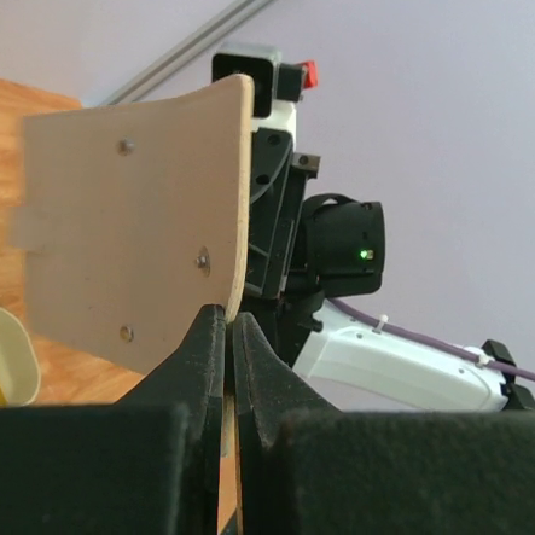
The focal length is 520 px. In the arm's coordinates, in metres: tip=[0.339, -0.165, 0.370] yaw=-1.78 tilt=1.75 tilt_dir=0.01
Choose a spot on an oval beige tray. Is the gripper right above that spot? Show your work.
Oval beige tray: pixel (3, 335)
Where the gripper would land: left of the picture
Offset right in the picture ~ 0.057 m
Offset up in the picture ~ 0.257 m
Picture right, in the arm's axes = (cos(yaw), sin(yaw)) = (cos(-1.78), sin(-1.78)) = (-0.208, -0.978)
Picture up, in the arm's axes = (-sin(yaw), cos(yaw)) = (0.978, -0.208)
Move = offset right * picture right + offset up * picture up = 0.057 * (-0.208, -0.978) + 0.257 * (0.978, -0.208) = (0.239, -0.109) m
Target = tip + move = (0.339, -0.165) + (0.239, -0.109) = (0.578, -0.274) m
Distance to move = sqrt(0.239**2 + (-0.109)**2) = 0.263 m
Lined up (within 0.02 m)? 0.263 >= 0.02, so no
